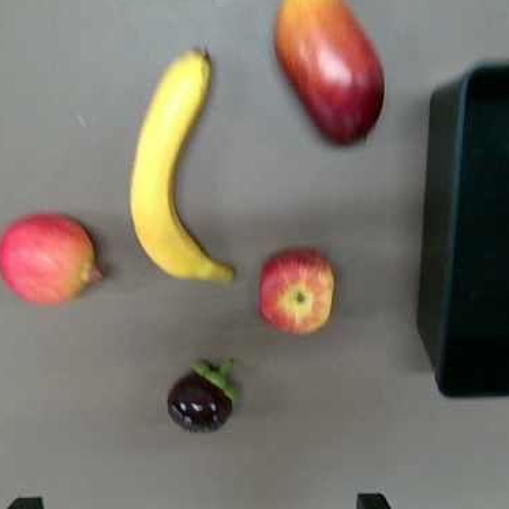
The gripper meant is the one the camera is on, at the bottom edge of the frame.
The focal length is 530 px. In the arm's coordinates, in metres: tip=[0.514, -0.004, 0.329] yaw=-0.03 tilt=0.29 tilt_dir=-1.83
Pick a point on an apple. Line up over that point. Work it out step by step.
Apple: pixel (296, 289)
Spot straight below the gripper: (250, 242)
Gap right in the image: about 0.041 m
Gap up in the image: about -0.024 m
Image right, in the arm's axes = (cos(yaw), sin(yaw)) = (cos(-0.03), sin(-0.03)) = (1.000, -0.030)
Image up, in the arm's axes = (-sin(yaw), cos(yaw)) = (0.030, 1.000)
Move = gap right * image right + gap up * image up = 0.041 * (1.000, -0.030) + (-0.024) * (0.030, 1.000) = (0.040, -0.025) m
Target = tip + move = (0.514, -0.004) + (0.040, -0.025) = (0.554, -0.029) m
Distance to move = sqrt(0.040^2 + (-0.025)^2) = 0.047 m
Already lined up (within 0.02 m)? 0.047 >= 0.02, so no
